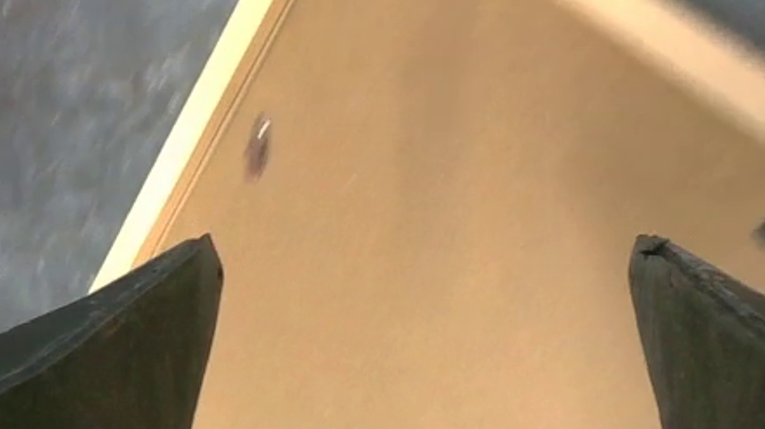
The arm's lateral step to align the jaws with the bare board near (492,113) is 2.2 cm to the right.
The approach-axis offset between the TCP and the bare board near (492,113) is 8.8 cm.
